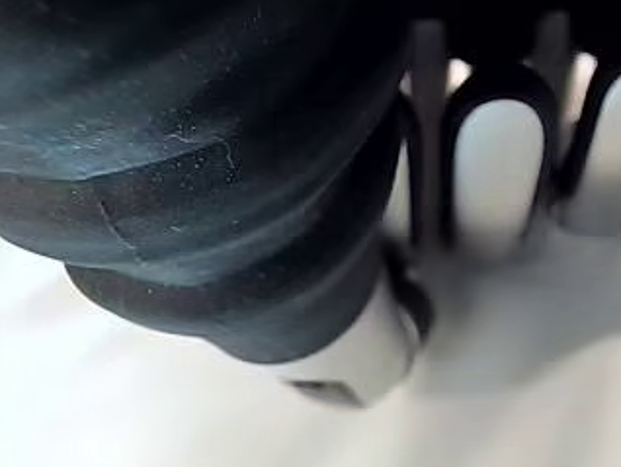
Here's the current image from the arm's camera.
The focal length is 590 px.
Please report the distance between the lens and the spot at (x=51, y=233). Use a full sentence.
In camera coordinates, the spot at (x=51, y=233) has a depth of 6cm.

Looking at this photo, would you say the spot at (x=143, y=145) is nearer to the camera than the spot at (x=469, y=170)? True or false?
true

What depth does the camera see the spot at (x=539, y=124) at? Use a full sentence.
From the viewpoint of this photo, the spot at (x=539, y=124) is 8cm away.

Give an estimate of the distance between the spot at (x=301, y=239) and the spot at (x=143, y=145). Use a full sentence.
The real-world distance between the spot at (x=301, y=239) and the spot at (x=143, y=145) is approximately 2cm.

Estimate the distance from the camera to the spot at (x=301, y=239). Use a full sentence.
Judging by eye, the spot at (x=301, y=239) is 7cm from the camera.

